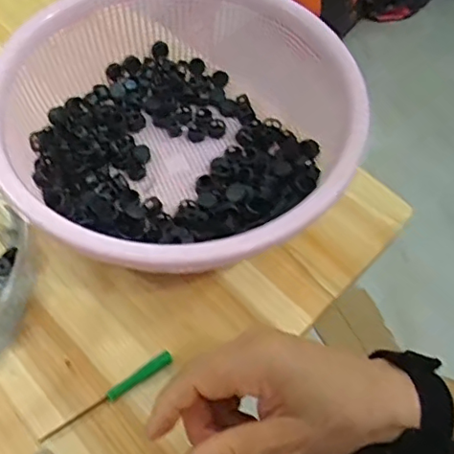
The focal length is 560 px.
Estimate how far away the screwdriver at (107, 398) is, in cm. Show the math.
Edge pixels: (42, 442), (170, 353)
Real span parallel to the image plane ≈ 10.6 cm
Span in the image = sqrt((170 - 42)^2 + (442 - 353)^2) = 156 px
Depth = focal length * real span / span in the image = 560 * 10.6 / 156 = 38.1 cm
